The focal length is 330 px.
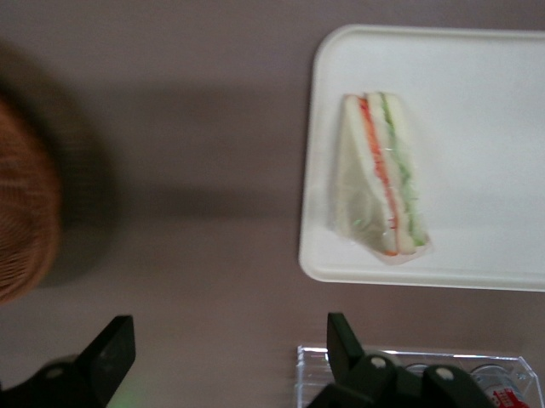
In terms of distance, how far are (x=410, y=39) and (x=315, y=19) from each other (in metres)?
0.085

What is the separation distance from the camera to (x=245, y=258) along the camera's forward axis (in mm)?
397

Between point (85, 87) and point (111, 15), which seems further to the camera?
point (85, 87)

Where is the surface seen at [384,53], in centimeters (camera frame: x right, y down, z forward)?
(9.8, -13.8, 29.2)

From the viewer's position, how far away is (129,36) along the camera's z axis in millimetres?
297

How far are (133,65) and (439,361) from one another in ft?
1.710

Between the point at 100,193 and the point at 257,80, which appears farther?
the point at 100,193

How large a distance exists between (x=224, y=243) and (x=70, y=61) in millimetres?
237

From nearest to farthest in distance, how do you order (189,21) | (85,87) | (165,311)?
(189,21) → (85,87) → (165,311)

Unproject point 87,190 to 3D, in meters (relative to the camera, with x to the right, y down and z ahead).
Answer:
(-0.207, -0.019, 0.362)

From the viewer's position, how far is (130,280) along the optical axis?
16.36 inches

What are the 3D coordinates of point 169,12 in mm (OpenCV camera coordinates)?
(-93, -172, 288)

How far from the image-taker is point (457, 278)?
391 mm

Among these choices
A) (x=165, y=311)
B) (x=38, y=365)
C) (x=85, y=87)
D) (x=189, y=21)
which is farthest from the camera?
(x=38, y=365)

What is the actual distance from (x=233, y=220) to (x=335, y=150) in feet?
0.447

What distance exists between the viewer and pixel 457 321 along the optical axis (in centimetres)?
42.5

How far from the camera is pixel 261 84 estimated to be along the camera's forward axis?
31.0 centimetres

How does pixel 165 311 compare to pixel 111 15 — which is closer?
pixel 111 15

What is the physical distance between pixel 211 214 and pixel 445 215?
0.845ft

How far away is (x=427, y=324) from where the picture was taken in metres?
0.429

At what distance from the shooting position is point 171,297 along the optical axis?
1.396 feet

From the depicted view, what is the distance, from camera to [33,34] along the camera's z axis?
298 millimetres

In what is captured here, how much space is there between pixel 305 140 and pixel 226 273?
0.189 m
